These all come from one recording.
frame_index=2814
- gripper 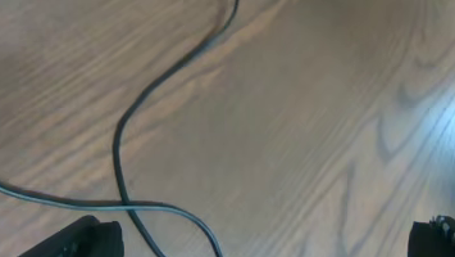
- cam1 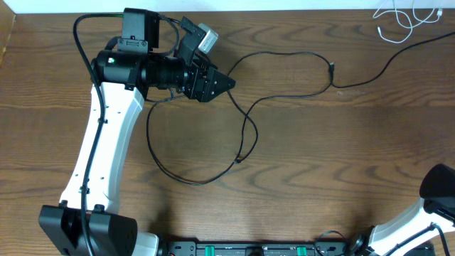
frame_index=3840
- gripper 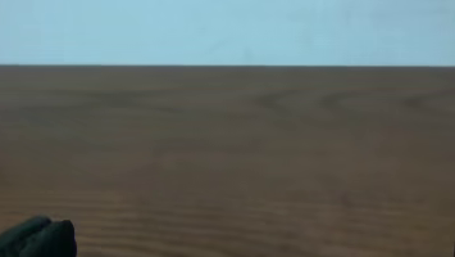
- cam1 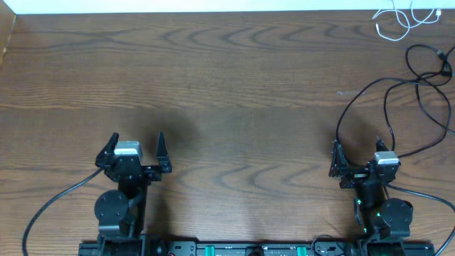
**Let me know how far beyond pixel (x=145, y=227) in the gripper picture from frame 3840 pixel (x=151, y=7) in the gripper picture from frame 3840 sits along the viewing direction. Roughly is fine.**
207 mm

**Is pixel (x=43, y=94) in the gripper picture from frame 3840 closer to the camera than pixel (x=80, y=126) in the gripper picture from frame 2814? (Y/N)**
N

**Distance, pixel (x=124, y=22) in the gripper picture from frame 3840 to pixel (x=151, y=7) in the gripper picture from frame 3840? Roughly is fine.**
51 mm

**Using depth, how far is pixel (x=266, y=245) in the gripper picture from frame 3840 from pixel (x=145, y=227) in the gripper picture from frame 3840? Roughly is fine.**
115 mm

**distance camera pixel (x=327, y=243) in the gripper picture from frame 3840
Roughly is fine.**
370 mm

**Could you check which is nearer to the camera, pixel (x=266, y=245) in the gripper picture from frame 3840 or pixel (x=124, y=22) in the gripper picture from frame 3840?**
pixel (x=266, y=245) in the gripper picture from frame 3840

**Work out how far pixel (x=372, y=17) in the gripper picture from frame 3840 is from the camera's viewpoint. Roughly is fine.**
575 mm

